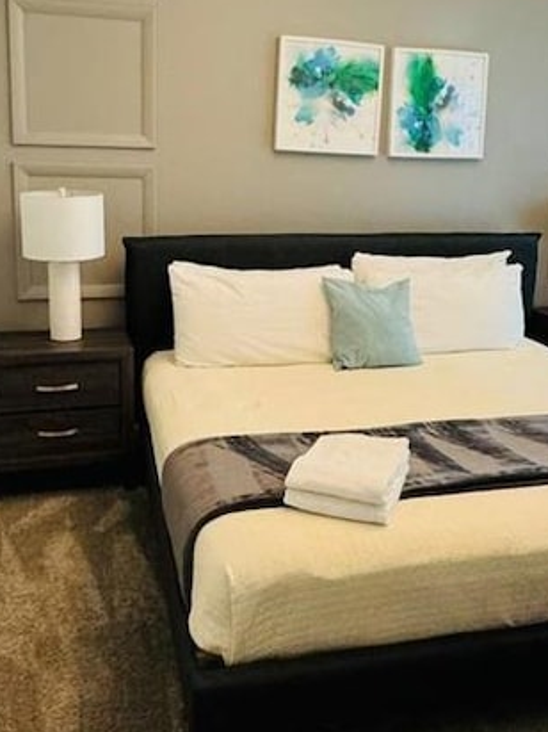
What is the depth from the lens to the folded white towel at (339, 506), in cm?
198.3
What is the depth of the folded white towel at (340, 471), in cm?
207.8
